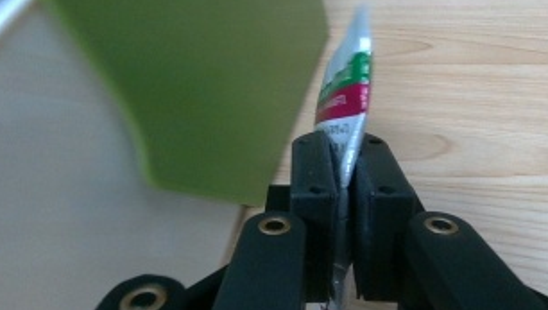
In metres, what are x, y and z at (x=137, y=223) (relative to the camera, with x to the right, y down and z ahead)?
(-0.037, 0.018, 0.107)

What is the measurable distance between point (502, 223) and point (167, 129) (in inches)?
4.68

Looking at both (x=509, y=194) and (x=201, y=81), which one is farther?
(x=509, y=194)

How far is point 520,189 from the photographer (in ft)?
0.462

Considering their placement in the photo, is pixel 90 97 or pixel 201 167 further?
pixel 201 167

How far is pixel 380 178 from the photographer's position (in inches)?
3.16

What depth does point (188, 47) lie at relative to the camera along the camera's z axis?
111 mm

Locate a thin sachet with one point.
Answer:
(344, 99)

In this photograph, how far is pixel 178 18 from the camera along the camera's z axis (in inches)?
4.14

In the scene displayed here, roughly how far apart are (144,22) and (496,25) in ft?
0.591

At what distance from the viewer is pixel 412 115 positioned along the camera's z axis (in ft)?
0.577

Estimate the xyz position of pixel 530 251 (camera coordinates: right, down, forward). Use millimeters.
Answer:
(87, 33, 127)

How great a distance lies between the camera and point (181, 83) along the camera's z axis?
110 mm

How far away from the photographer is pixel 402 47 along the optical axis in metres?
0.204

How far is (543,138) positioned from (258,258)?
142mm

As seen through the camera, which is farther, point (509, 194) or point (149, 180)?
point (509, 194)

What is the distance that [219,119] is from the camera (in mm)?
130

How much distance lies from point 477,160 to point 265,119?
0.088 m
